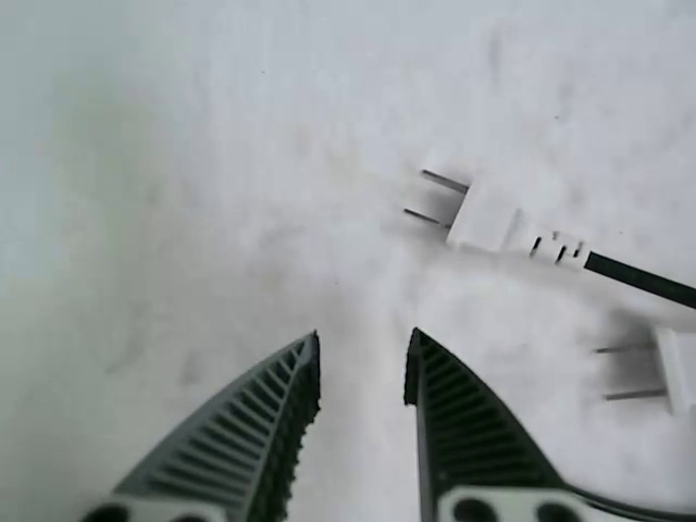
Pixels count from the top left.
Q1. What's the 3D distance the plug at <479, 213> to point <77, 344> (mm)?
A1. 126 millimeters.

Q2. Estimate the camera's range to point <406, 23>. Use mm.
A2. 138 millimeters.

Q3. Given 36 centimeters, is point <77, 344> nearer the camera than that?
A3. Yes.

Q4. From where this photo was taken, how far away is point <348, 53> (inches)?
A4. 5.5 inches.

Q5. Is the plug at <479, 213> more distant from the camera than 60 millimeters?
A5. Yes.

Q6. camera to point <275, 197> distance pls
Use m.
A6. 0.144 meters.

